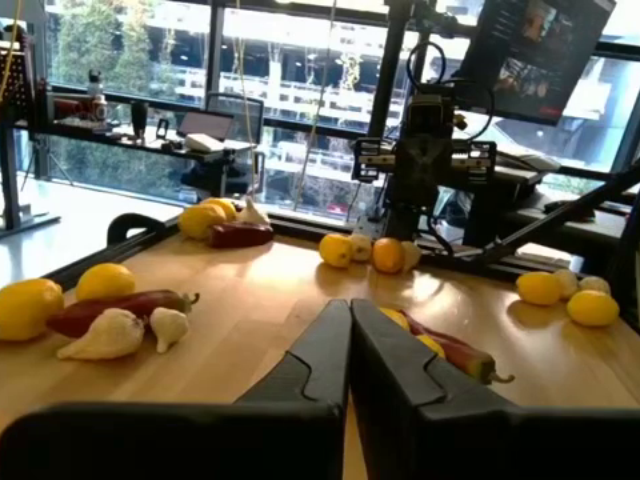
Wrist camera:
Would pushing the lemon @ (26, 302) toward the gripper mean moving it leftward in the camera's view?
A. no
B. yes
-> A
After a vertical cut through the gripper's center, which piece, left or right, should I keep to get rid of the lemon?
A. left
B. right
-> B
